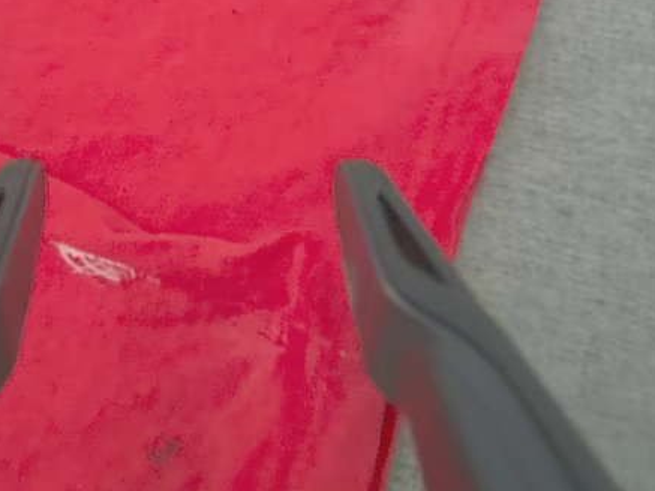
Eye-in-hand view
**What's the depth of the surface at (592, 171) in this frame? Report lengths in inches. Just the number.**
7.6

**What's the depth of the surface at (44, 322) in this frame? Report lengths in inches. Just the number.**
6.2

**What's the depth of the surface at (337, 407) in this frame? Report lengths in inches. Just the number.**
6.3

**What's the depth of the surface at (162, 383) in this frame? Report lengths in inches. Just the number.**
6.2

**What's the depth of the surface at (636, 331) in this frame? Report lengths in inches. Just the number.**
7.0

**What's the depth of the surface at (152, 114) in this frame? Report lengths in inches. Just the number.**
7.2

